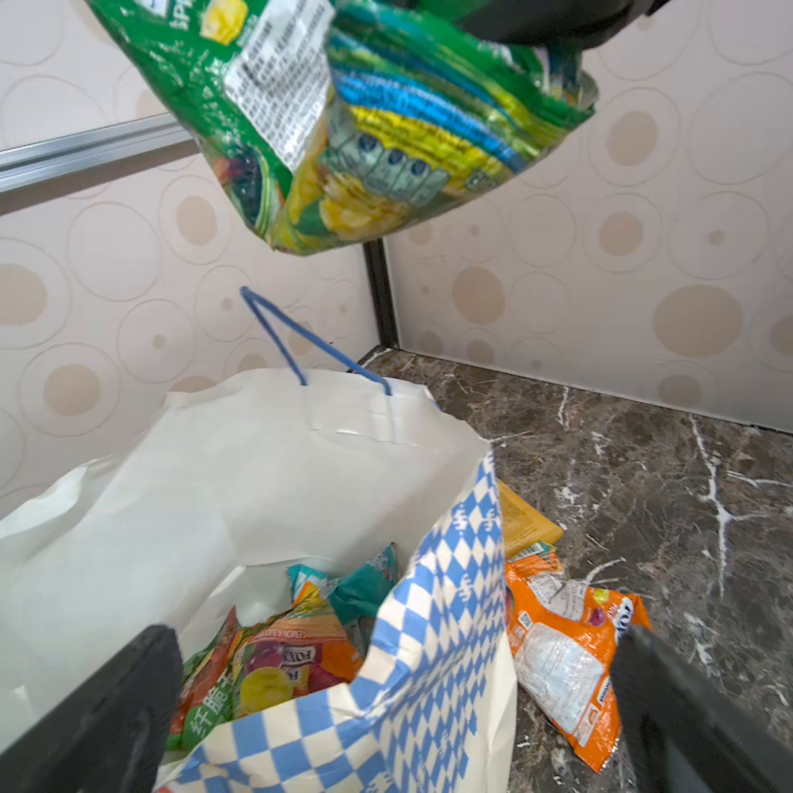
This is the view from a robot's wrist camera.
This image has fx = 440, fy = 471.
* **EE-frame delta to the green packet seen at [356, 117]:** left by 0.3 inches, up by 3.7 inches, forward by 1.8 inches
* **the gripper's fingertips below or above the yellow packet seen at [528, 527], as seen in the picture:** below
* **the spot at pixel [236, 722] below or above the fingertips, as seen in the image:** below
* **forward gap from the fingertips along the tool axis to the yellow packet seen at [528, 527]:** 12.1 inches
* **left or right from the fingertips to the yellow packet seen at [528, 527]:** right
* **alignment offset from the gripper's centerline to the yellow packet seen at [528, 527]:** right by 5.6 inches, down by 9.8 inches
